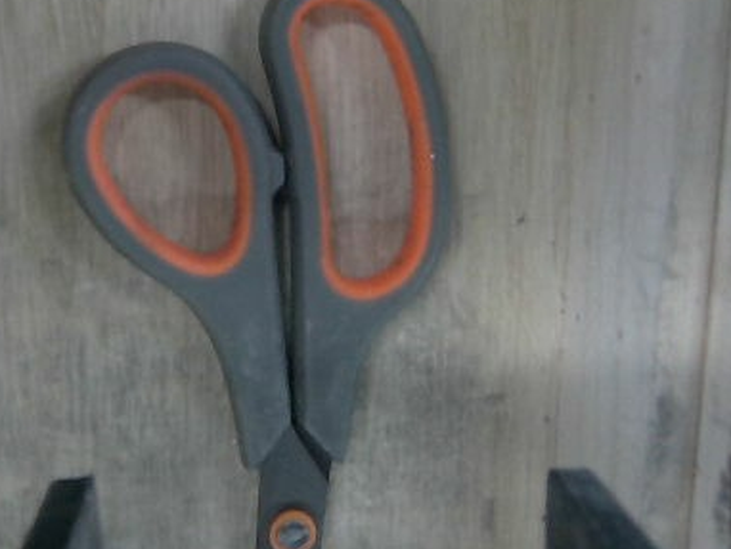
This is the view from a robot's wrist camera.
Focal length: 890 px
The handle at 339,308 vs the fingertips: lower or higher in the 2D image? higher
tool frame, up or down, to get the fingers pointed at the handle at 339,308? up
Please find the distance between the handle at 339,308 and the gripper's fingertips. 40 mm
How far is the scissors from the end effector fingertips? 33 mm
